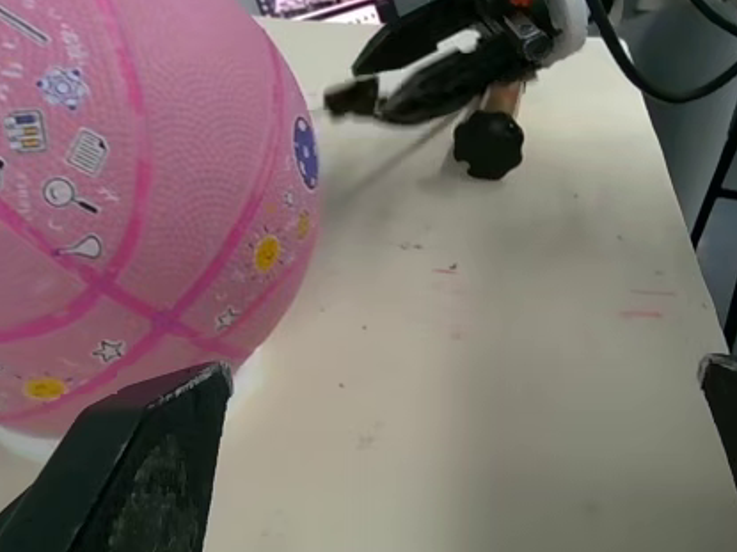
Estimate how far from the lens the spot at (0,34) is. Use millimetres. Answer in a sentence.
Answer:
From where the picture was taken, the spot at (0,34) is about 169 millimetres away.
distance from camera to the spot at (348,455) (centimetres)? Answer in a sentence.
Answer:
The z-distance from the camera to the spot at (348,455) is 24.7 centimetres.
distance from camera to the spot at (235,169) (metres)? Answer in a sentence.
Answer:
The spot at (235,169) appears at a camera distance of 0.189 metres.
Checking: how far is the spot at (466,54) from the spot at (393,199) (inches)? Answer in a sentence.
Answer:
The real-world distance between the spot at (466,54) and the spot at (393,199) is approximately 3.6 inches.
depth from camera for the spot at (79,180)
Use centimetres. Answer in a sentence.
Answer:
The spot at (79,180) lies at roughly 16.9 centimetres from the camera.
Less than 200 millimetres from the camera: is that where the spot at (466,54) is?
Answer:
Nope
